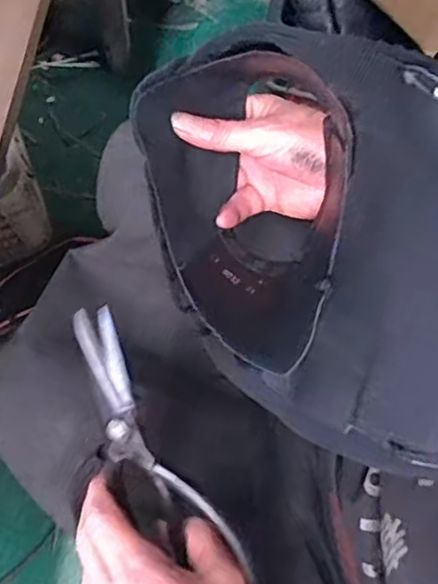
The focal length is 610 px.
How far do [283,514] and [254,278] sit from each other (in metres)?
0.197

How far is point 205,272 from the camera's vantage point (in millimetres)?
373

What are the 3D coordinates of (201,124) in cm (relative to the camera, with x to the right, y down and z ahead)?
(-1.0, -10.1, 35.6)

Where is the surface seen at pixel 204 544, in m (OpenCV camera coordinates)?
(-0.010, 0.128, 0.346)

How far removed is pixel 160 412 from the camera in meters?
0.513

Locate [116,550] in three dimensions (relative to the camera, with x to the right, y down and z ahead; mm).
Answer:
(-52, 124, 322)

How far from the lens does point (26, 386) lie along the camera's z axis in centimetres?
49.6

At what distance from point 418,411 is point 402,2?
617mm

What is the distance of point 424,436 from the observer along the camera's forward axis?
9.65 inches

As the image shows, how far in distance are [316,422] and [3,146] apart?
34.6 centimetres

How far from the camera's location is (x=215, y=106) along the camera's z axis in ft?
1.183

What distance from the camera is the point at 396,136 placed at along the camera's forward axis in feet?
0.790

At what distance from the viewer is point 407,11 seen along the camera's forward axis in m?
0.708

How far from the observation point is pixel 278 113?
359 millimetres

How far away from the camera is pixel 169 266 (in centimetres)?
35.1

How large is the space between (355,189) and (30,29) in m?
0.373

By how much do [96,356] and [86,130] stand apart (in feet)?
2.555
